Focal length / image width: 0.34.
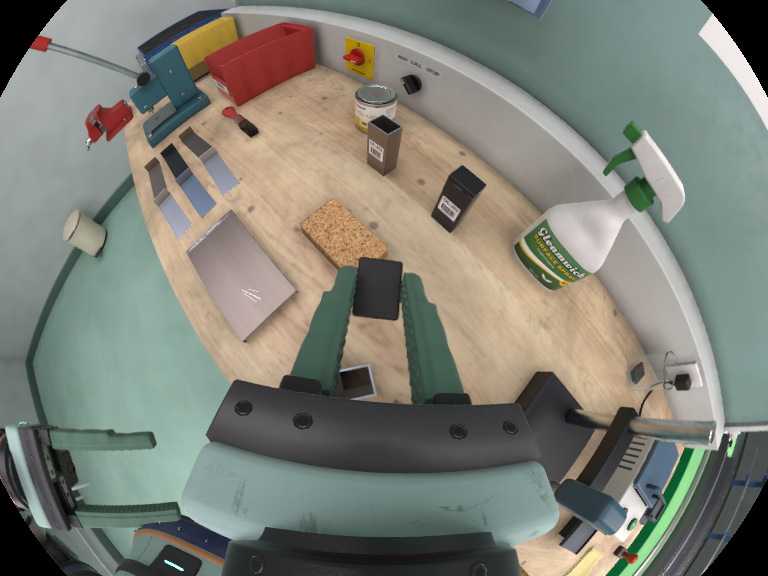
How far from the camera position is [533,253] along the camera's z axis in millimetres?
318

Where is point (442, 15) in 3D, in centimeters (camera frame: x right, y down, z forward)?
(10.4, -48.4, 26.5)

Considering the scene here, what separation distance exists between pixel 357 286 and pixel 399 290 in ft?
0.090

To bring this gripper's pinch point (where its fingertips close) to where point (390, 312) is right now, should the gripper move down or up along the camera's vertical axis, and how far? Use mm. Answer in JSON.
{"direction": "down", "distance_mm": 20}

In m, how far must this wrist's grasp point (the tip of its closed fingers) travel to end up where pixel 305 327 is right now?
0.186

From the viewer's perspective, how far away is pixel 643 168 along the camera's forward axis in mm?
130

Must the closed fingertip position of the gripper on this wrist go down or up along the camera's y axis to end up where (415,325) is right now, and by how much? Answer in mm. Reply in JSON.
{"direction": "down", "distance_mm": 21}

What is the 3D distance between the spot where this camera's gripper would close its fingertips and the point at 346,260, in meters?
0.155

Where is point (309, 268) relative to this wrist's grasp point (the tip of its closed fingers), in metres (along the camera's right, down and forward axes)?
(-0.097, -0.022, 0.170)

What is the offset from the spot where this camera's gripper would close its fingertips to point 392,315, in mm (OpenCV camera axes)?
(8, 22, -6)

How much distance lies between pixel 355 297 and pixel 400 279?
0.032 metres

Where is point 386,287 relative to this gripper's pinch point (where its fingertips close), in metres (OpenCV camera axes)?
(0.005, 0.004, -0.001)

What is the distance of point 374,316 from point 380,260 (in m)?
0.038

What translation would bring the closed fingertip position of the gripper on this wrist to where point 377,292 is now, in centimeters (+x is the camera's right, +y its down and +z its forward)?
(-0.1, 0.7, -0.3)

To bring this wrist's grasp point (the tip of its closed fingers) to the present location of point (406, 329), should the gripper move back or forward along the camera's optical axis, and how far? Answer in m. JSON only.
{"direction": "back", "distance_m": 0.041}

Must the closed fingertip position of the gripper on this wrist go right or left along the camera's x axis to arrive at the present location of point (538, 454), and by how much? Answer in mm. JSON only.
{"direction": "right", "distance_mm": 42}

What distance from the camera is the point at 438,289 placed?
1.124ft

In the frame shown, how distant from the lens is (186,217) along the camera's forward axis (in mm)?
346

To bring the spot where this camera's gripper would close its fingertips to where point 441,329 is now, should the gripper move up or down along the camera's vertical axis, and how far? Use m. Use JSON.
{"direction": "down", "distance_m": 0.023}

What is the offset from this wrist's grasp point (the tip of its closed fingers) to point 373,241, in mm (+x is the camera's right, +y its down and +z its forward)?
(-10, -54, 155)
